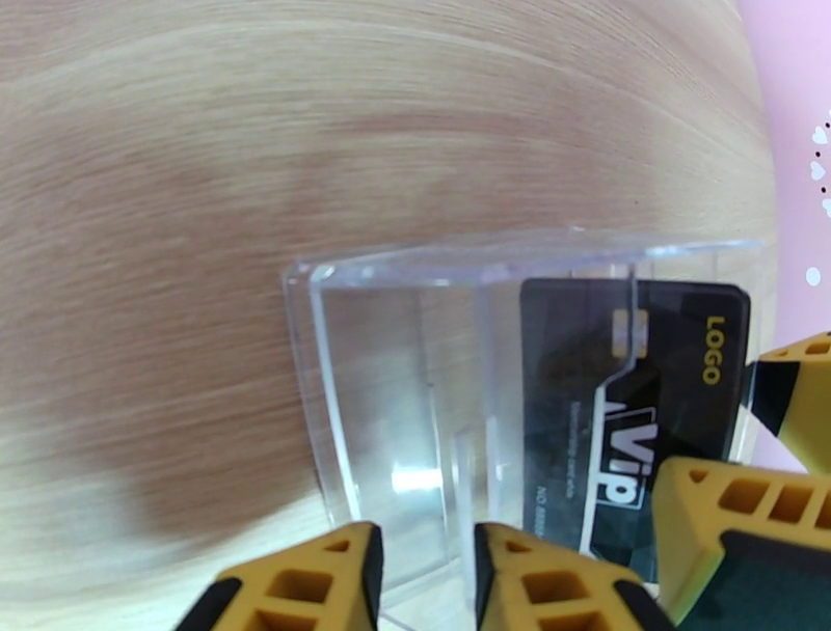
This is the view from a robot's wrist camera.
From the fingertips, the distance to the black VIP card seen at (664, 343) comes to 6.9 centimetres.
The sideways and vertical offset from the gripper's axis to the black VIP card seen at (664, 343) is 5.3 centimetres right and 4.1 centimetres up.
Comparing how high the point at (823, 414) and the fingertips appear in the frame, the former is higher.
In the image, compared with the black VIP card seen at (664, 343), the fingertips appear lower.
